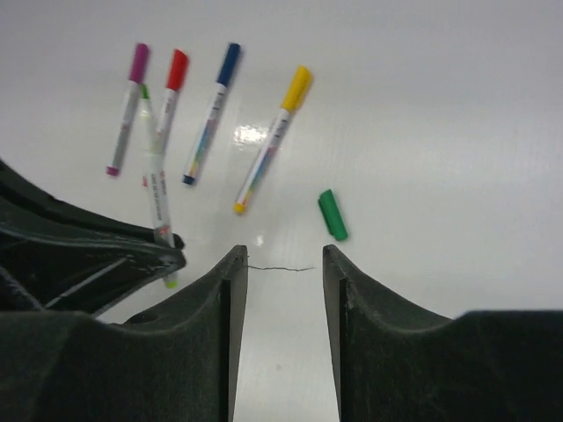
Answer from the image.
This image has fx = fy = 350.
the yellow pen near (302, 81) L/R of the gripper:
Right
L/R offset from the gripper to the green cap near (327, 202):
Right: 34 mm
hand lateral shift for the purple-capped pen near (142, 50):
Left: 150 mm
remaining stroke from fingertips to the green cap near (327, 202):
103 mm
